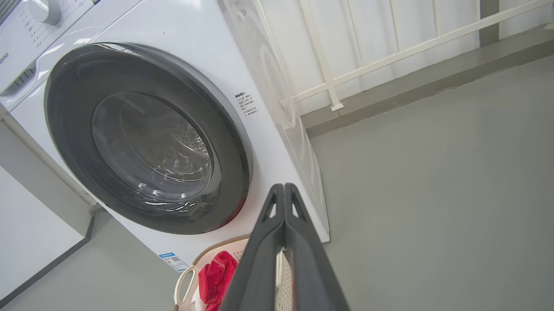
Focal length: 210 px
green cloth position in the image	Not found.
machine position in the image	x=268, y=142
